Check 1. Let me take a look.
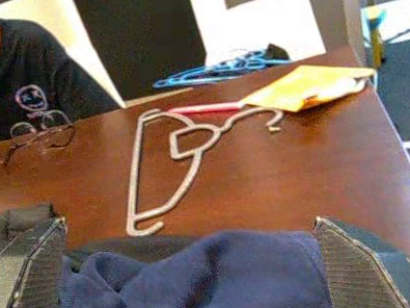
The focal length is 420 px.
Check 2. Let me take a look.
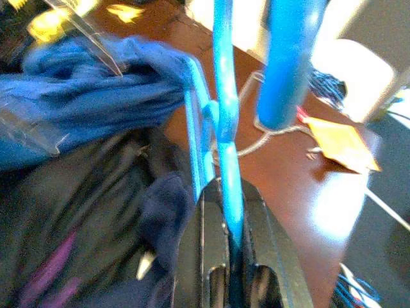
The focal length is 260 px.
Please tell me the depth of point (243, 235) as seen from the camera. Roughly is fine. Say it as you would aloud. Seven centimetres
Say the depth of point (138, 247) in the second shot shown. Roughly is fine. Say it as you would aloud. Twenty-six centimetres
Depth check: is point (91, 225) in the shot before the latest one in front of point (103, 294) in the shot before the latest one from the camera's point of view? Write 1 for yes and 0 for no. 0
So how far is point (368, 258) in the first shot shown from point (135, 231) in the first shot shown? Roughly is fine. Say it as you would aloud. Thirty-three centimetres
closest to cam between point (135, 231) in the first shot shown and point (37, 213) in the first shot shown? Point (135, 231) in the first shot shown
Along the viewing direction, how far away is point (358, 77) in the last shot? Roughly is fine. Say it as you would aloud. Eighty-seven centimetres
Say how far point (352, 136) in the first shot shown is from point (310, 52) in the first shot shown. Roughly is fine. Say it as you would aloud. Fifty-two centimetres
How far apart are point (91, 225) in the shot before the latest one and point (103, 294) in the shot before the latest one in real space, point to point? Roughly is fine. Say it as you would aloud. Twenty-three centimetres
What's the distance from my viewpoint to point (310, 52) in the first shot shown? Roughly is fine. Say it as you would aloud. Ninety-two centimetres
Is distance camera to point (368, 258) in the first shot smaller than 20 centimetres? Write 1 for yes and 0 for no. 1
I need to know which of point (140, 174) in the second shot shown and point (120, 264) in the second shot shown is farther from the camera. Point (140, 174) in the second shot shown
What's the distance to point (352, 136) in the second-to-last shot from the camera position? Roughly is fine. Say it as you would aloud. Forty-five centimetres
